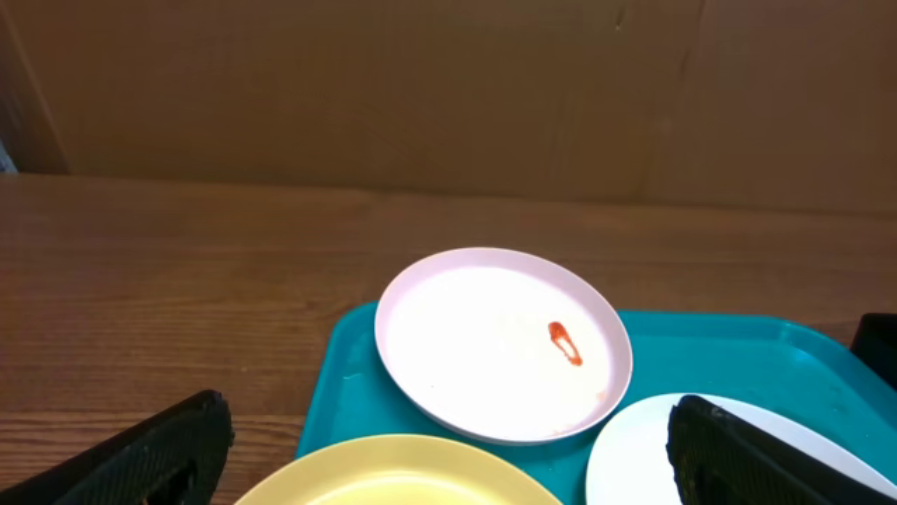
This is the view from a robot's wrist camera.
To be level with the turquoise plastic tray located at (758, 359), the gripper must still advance 22.2 centimetres.
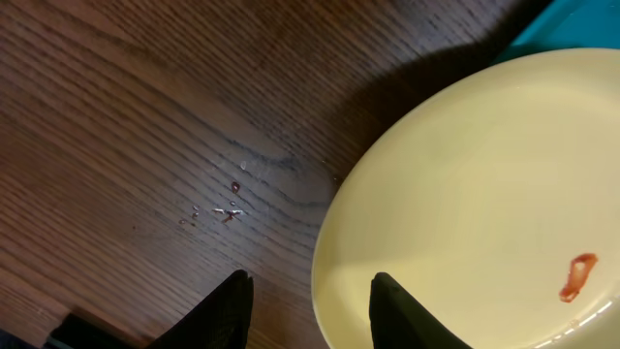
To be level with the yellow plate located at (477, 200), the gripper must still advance 5.9 centimetres.
